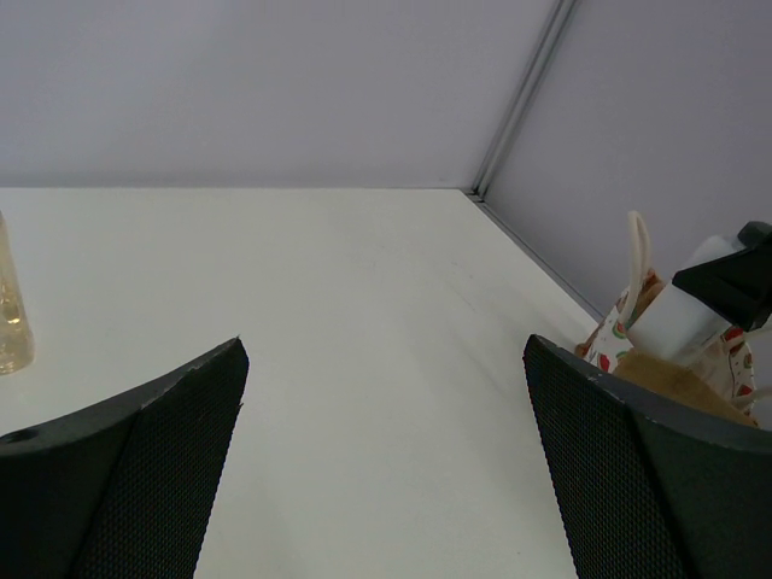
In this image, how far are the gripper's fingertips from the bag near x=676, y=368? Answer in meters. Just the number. 0.387
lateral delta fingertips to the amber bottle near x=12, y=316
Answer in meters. left: 0.308
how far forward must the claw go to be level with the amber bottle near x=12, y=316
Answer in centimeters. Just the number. 14.9
